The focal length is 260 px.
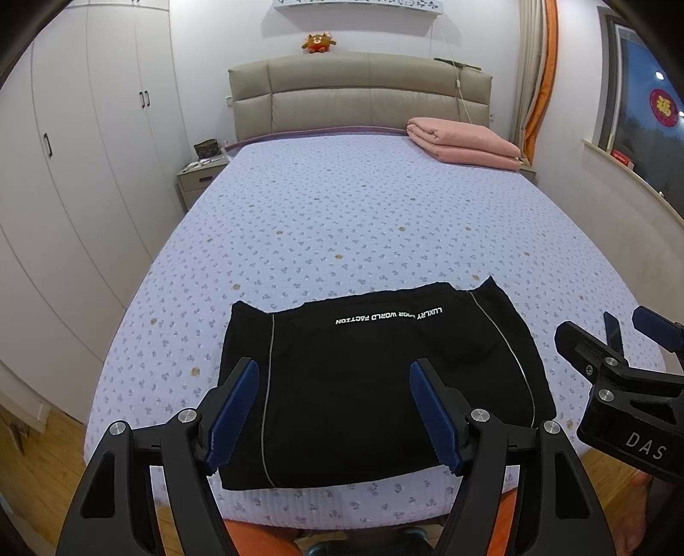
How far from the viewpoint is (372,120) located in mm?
1498

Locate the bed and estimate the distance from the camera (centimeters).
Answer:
(363, 205), 81.6 centimeters

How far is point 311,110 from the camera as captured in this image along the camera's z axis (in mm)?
1452

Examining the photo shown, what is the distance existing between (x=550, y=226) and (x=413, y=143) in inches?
39.65

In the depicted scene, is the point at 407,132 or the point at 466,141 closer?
the point at 466,141

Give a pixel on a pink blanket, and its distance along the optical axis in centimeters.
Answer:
(464, 143), 116.6 centimeters

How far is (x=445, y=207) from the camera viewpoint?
2.692 ft

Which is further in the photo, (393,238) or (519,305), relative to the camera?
(393,238)

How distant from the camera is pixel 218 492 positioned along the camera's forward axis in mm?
279

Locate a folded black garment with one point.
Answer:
[376,385]

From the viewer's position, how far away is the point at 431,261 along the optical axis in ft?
2.03

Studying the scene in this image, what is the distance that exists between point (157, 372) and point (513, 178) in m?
1.70

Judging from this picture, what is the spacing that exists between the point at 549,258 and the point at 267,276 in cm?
83.6

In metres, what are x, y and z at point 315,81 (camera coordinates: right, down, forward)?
(-0.155, -1.399, 1.336)

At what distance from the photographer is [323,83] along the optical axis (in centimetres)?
134.7

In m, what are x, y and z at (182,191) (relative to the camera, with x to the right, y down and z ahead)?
(-1.223, -0.787, 1.698)

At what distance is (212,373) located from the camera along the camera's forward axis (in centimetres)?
43.2

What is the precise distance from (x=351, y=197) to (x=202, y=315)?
0.61 m

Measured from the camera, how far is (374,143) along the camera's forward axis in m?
1.38

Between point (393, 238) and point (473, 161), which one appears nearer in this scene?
point (393, 238)
